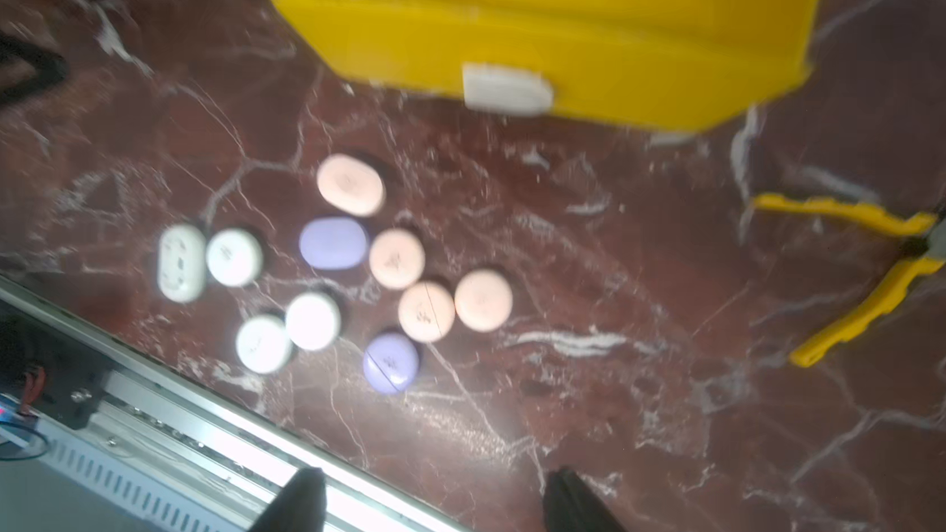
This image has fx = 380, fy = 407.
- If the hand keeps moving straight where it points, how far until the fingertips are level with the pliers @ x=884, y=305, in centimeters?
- 19.2 cm.
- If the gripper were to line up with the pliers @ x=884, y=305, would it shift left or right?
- Right.
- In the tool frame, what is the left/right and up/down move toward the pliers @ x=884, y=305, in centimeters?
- Right 34.8 cm, then down 6.8 cm.
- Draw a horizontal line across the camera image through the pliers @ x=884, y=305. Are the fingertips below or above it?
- Below.
